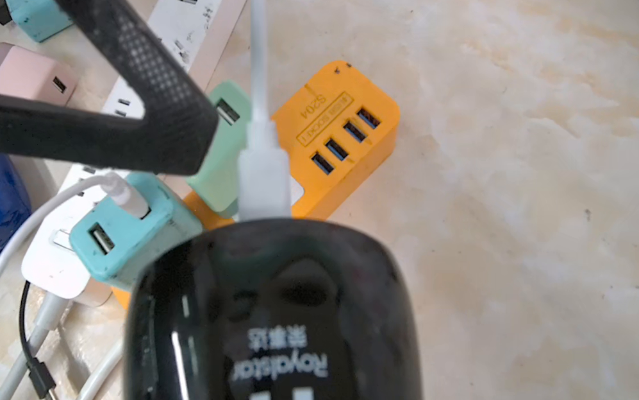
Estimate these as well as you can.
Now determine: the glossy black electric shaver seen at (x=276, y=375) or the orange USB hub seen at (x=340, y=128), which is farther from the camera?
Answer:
the orange USB hub
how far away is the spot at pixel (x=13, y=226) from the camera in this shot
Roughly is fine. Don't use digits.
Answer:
nine inches
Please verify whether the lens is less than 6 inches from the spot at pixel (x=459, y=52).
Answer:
nope
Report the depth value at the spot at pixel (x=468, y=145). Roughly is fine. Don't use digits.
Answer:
ten inches
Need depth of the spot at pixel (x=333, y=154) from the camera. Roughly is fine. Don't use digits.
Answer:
eight inches
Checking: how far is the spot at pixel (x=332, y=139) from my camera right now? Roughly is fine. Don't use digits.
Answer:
eight inches
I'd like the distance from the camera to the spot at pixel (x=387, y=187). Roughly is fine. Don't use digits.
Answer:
nine inches
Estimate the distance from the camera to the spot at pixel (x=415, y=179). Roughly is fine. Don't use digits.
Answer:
nine inches
